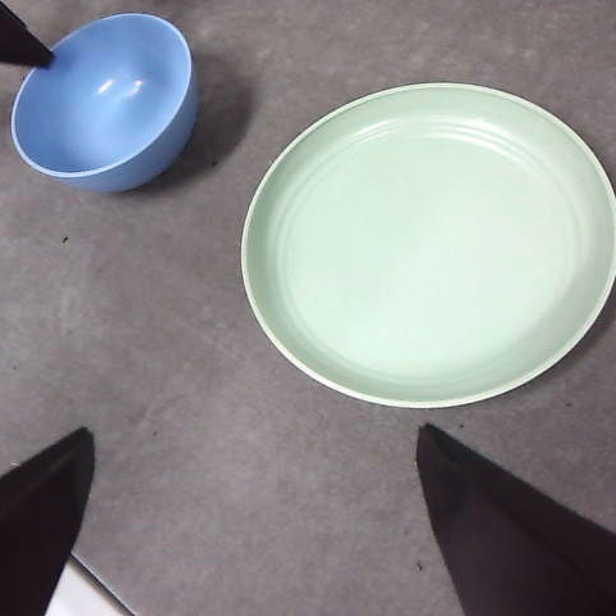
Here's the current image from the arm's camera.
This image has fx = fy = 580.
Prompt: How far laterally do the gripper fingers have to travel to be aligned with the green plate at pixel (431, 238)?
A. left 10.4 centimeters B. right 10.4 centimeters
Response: B. right 10.4 centimeters

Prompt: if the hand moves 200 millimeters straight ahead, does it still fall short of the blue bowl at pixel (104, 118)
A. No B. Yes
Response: B. Yes

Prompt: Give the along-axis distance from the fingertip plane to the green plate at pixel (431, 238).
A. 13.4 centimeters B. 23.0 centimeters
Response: B. 23.0 centimeters

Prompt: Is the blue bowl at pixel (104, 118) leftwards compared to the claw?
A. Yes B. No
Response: A. Yes

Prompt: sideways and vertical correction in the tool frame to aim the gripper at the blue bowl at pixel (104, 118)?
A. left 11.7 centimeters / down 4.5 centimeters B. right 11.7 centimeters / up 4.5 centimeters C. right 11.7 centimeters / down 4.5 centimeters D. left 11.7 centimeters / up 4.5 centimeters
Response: D. left 11.7 centimeters / up 4.5 centimeters

